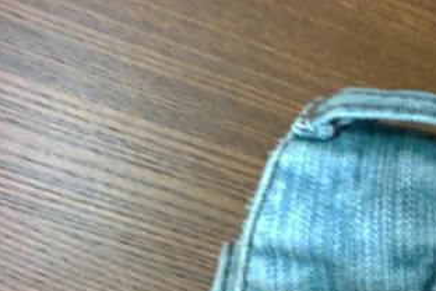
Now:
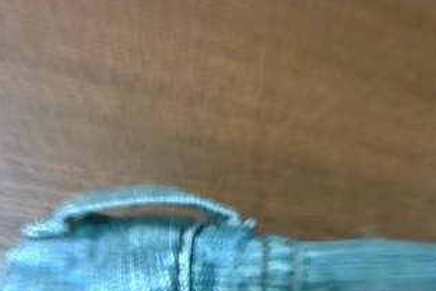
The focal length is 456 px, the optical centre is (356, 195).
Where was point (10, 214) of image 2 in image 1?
[243, 101]
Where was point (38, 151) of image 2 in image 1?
[276, 40]
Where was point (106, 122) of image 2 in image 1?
[345, 19]
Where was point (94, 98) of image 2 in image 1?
out of view
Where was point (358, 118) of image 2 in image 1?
out of view
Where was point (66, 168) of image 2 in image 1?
[301, 62]
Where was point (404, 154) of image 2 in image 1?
out of view
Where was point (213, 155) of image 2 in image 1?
out of view
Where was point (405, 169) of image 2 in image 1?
out of view
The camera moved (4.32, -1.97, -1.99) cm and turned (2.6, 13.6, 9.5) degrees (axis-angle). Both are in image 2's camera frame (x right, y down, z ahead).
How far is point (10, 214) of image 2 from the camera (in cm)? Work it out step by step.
Same point in image 1: (243, 101)
Lens distortion: too large to triangulate
Depth ≈ 14.5 cm
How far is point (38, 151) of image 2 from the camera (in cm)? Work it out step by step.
Same point in image 1: (276, 40)
Lens distortion: small
With the camera's turn undone = (276, 40) rotated by (-2.6, -13.6, -9.5) degrees = (134, 77)
Shift in x = 134 - 38 = 96 px
Pixels from centre = 134 - 356 = -222 px
Depth = (focal length × move right - pixels from centre × move ahead) / shift = (456 × 4.32 - (-222) × (-1.99)) / 96 = (1969.92 - 441.78) / 96 = 1528.14 / 96 = 15.9 cm
